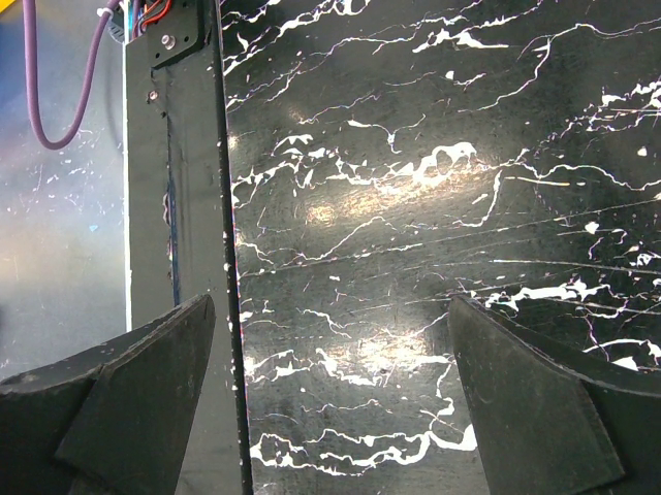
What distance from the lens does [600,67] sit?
23.7 centimetres

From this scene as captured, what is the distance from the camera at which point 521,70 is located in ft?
0.844

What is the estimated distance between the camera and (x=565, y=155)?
0.240 meters

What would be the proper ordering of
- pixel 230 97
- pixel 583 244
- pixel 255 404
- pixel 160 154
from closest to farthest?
pixel 583 244 < pixel 255 404 < pixel 230 97 < pixel 160 154

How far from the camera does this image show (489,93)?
0.868 ft

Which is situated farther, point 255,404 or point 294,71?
point 294,71

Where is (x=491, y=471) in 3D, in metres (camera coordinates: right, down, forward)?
(0.044, 0.061, 0.112)

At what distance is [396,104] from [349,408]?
220 mm

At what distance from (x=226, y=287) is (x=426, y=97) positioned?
0.709ft

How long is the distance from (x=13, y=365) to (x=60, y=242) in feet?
0.522

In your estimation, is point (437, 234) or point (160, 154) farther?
point (160, 154)

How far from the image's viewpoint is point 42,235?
475 mm

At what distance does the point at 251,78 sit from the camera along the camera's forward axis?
0.359 meters

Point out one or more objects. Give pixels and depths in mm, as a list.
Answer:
- metal rail (176, 207): 378 mm

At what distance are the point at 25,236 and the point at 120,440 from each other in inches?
20.98

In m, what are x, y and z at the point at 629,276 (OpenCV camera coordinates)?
(0.162, 0.014, 0.219)

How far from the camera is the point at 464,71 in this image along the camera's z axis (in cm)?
27.3

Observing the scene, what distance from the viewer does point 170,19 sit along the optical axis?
1.335ft
